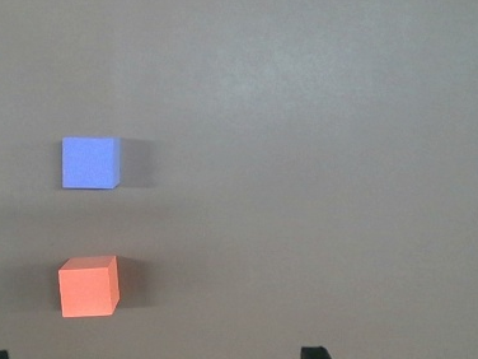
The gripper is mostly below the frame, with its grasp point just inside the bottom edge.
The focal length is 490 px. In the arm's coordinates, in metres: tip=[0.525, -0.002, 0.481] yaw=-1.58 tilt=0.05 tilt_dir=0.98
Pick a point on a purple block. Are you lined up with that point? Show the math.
Purple block: pixel (88, 162)
Where the gripper would land: (192, 189)
Offset right in the image: about -0.121 m
Offset up in the image: about 0.042 m
Image right, in the arm's axes = (cos(yaw), sin(yaw)) = (cos(-1.58), sin(-1.58)) = (-0.009, -1.000)
Image up, in the arm's axes = (-sin(yaw), cos(yaw)) = (1.000, -0.009)
Move = offset right * image right + offset up * image up = -0.121 * (-0.009, -1.000) + 0.042 * (1.000, -0.009) = (0.043, 0.121) m
Goal = tip + move = (0.525, -0.002) + (0.043, 0.121) = (0.568, 0.119) m
Length of the move = sqrt(0.043^2 + 0.121^2) = 0.128 m
Lined up (within 0.02 m)? 0.128 >= 0.02, so no
